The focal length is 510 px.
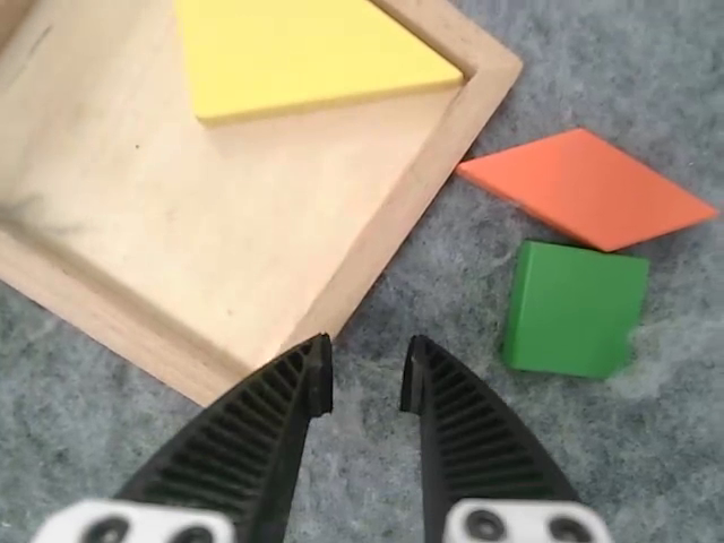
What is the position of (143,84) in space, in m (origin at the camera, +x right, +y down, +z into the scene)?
(-0.060, -0.049, 0.133)

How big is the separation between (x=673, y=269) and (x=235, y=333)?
0.128 metres

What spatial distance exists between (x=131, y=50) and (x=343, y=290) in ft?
0.271

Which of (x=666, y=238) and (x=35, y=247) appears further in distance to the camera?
(x=666, y=238)

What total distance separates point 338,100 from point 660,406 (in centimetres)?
13.1

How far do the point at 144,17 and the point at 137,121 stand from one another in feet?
0.087

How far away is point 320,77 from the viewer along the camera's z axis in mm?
129

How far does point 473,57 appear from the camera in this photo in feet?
0.435

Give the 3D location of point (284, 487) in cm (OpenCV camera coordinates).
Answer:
(-1.6, 3.8, 9.1)

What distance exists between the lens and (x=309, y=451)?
0.477 ft

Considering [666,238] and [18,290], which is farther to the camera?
[666,238]

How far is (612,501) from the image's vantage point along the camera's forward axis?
0.155m

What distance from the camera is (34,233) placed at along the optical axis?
13.2 centimetres

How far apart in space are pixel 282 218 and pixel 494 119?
6.6 centimetres

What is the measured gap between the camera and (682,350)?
0.139m

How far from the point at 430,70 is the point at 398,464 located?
10.9 cm

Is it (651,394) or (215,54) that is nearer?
(215,54)

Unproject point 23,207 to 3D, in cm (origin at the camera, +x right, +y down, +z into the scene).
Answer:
(-9.0, -1.7, 13.2)

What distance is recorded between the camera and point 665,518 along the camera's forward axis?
0.157 metres

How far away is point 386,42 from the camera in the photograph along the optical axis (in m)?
0.130

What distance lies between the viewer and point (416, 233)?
14.4 cm
